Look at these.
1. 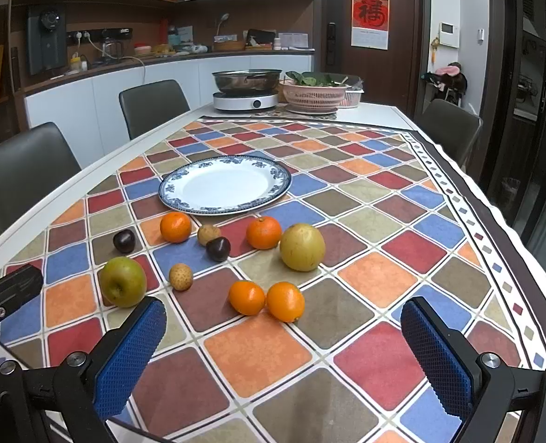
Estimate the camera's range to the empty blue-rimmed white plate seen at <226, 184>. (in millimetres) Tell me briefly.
The camera is 474 mm from the empty blue-rimmed white plate seen at <226, 184>.

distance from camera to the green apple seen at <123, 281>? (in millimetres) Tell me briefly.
235 mm from the camera.

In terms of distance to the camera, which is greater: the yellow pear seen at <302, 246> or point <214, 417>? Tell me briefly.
The yellow pear seen at <302, 246> lies farther out.

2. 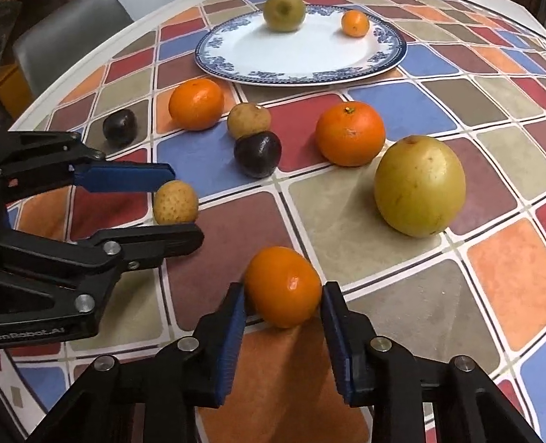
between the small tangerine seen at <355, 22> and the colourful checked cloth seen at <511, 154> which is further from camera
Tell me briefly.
The small tangerine is deeper.

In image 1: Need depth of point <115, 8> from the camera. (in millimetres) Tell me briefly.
Depth: 1356 mm.

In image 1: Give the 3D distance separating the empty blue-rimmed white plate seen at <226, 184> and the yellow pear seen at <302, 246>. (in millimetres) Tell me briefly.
Just about 238 mm.

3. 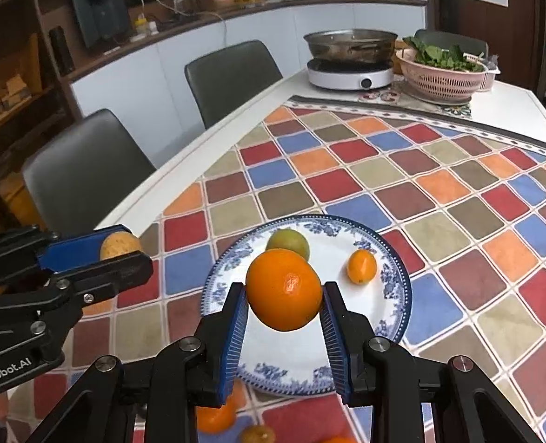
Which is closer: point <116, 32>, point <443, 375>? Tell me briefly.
Point <443, 375> is in front.

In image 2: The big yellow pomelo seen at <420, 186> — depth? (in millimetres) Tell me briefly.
About 110 mm from the camera.

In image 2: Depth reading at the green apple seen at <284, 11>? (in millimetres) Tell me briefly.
The camera is 249 mm from the green apple seen at <284, 11>.

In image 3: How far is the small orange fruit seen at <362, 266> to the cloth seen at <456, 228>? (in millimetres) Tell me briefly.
Best guess: 155 mm.

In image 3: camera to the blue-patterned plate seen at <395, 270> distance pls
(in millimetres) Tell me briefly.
It's 280 mm away.

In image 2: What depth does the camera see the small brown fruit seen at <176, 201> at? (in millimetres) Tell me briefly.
The small brown fruit seen at <176, 201> sits about 142 mm away.

